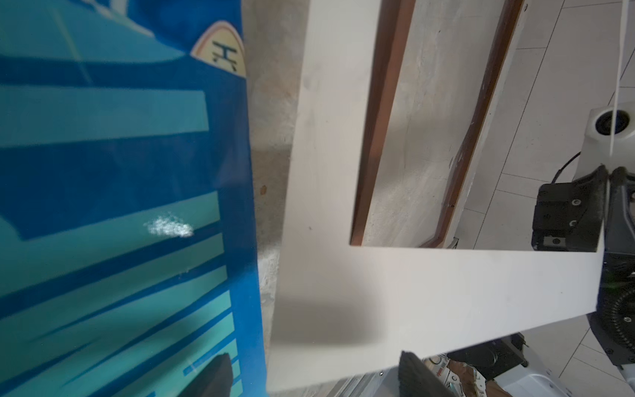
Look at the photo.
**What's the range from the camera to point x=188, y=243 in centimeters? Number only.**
8.5

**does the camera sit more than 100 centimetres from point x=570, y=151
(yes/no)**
no

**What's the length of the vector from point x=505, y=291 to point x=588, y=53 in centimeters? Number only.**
62.6

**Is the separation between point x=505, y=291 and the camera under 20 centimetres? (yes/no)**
yes

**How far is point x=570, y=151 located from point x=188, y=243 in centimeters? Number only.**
73.4

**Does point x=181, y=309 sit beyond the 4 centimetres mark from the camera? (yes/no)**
yes

